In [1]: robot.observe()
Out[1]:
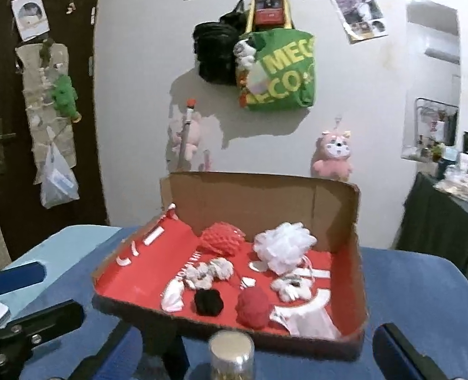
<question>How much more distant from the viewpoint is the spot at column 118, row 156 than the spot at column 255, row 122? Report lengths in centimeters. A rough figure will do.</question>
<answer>Roughly 29 centimetres.</answer>
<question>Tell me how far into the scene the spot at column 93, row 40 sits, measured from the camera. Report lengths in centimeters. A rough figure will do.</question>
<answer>Roughly 145 centimetres.</answer>
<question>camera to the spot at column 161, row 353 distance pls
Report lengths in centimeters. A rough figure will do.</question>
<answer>Roughly 21 centimetres.</answer>
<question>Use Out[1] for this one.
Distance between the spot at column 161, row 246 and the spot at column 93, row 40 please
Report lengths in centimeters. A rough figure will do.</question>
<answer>Roughly 165 centimetres.</answer>
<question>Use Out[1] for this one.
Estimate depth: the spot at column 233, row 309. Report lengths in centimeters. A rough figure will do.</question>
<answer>Roughly 35 centimetres.</answer>
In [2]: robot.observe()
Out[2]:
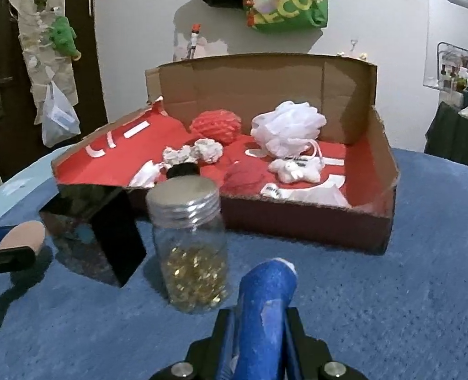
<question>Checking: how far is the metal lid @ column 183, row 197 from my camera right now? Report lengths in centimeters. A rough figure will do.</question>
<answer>Roughly 14 centimetres.</answer>
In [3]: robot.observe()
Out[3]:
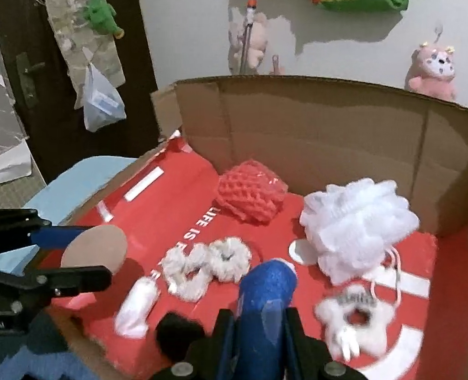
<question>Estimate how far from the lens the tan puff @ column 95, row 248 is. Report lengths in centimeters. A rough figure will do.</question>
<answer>Roughly 18 centimetres.</answer>
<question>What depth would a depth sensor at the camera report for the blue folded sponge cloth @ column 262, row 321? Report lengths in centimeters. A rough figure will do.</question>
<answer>Roughly 10 centimetres.</answer>
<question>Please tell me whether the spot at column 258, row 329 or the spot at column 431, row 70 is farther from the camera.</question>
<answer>The spot at column 431, row 70.</answer>
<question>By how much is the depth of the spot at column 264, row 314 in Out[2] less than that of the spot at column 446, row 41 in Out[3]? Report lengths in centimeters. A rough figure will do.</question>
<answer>58 centimetres.</answer>
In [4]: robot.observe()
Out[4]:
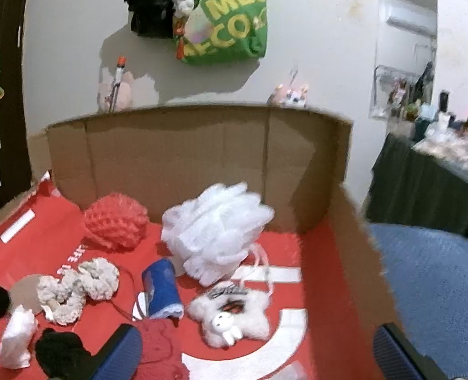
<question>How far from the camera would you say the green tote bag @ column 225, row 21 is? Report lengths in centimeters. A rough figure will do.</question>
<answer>Roughly 85 centimetres.</answer>
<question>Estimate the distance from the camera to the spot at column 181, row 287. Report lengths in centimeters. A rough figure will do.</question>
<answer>Roughly 22 centimetres.</answer>
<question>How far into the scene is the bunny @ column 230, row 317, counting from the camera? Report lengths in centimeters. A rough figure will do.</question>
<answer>Roughly 17 centimetres.</answer>
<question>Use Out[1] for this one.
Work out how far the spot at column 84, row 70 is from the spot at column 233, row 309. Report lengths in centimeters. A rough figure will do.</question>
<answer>Roughly 170 centimetres.</answer>
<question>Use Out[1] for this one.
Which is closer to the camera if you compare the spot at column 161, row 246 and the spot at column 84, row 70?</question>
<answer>The spot at column 161, row 246.</answer>
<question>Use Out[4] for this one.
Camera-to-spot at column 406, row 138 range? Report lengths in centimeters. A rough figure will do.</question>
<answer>Roughly 95 centimetres.</answer>
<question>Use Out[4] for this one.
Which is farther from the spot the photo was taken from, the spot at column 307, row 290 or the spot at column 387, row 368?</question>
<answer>The spot at column 307, row 290.</answer>
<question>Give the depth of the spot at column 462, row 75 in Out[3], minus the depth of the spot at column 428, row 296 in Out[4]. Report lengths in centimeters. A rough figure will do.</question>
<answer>49 centimetres.</answer>
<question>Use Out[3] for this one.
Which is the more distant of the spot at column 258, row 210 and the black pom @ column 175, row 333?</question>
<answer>The spot at column 258, row 210.</answer>
